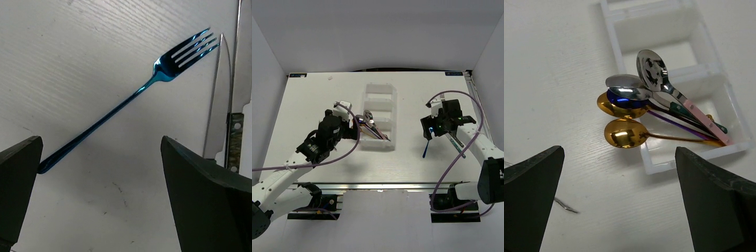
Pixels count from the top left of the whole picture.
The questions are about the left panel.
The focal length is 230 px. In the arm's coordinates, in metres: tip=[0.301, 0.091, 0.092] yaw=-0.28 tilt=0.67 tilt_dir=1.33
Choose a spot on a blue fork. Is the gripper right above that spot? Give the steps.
Blue fork: at (127, 101)
Spot straight below the gripper: (106, 116)
Gap right in the picture: about 0.022 m
Gap up in the picture: about 0.015 m
Picture right, in the arm's axes = (cos(yaw), sin(yaw)) = (cos(-0.28), sin(-0.28)) = (0.961, -0.276)
Picture up, in the arm's axes = (-sin(yaw), cos(yaw)) = (0.276, 0.961)
Move = gap right * picture right + gap up * picture up = 0.022 * (0.961, -0.276) + 0.015 * (0.276, 0.961) = (0.025, 0.008) m
Target = tip + move = (0.301, 0.091) + (0.025, 0.008) = (0.326, 0.099) m
Distance to move = sqrt(0.025^2 + 0.008^2) = 0.026 m
Lined up (within 0.02 m)? 0.026 >= 0.02, so no
